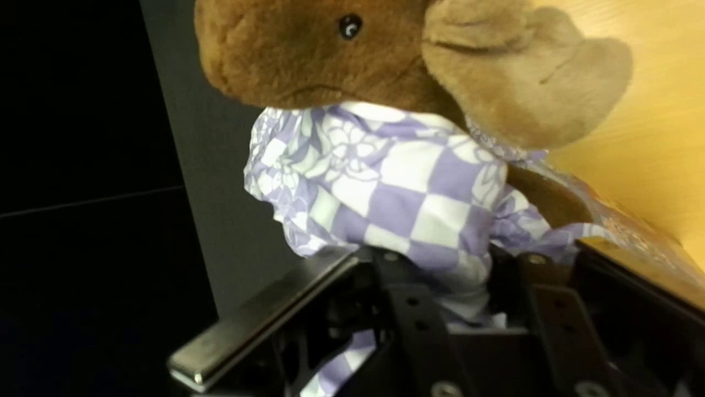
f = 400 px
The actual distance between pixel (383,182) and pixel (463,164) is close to 2.5 cm.
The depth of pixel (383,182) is 12.7 cm.
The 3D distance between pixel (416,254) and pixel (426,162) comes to 2.8 cm.
